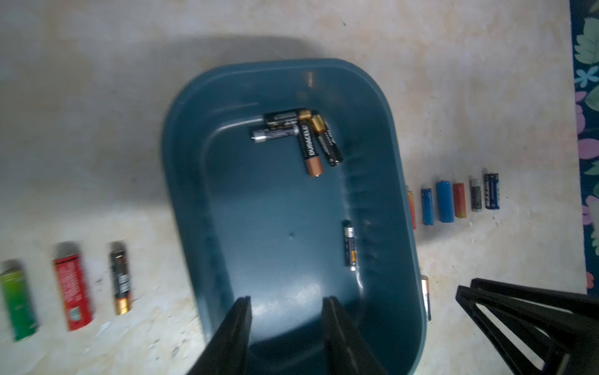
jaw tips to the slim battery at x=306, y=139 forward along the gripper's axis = 13.3 centimetres
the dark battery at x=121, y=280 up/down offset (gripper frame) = 3.7 centimetres down
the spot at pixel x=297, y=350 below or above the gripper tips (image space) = below
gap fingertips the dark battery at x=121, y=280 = 13.7 centimetres
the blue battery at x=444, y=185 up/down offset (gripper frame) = 2.4 centimetres down
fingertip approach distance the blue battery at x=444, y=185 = 16.6 centimetres
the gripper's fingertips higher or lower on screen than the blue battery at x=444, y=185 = lower
